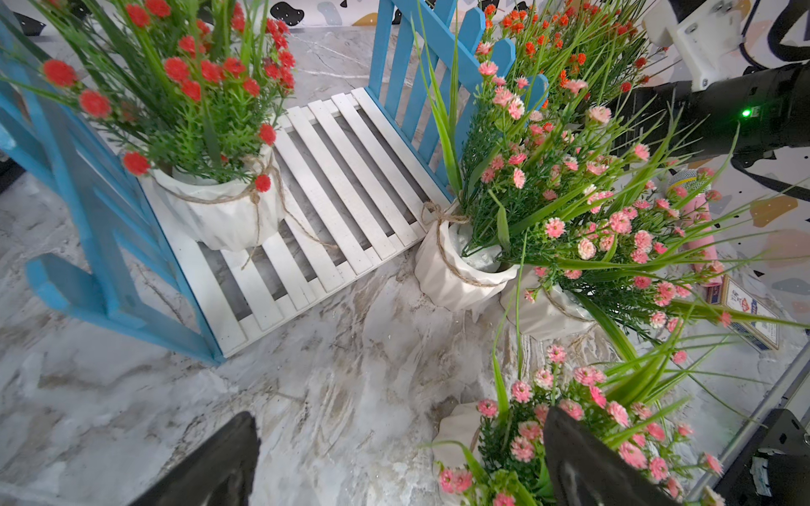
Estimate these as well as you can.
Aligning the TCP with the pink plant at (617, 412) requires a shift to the right.
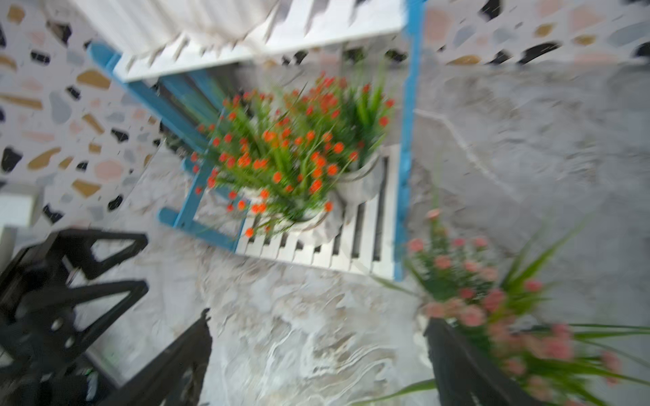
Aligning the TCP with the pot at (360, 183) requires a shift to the right.
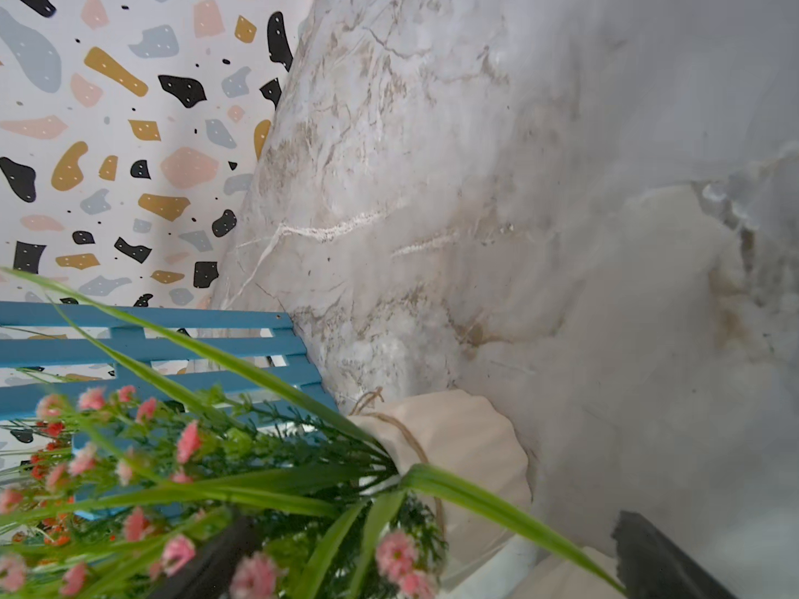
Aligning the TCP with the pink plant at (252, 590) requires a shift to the left.
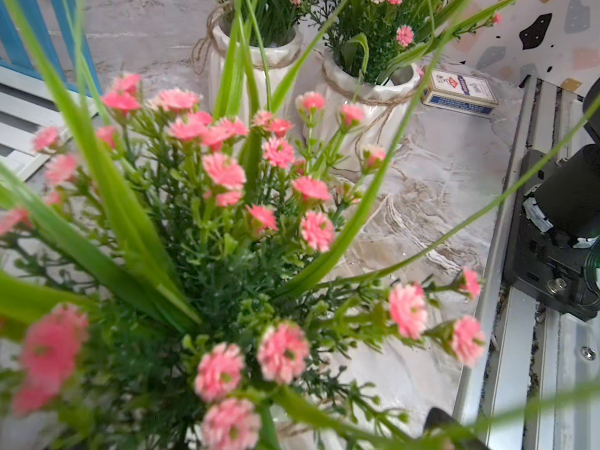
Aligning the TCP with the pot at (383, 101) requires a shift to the right.
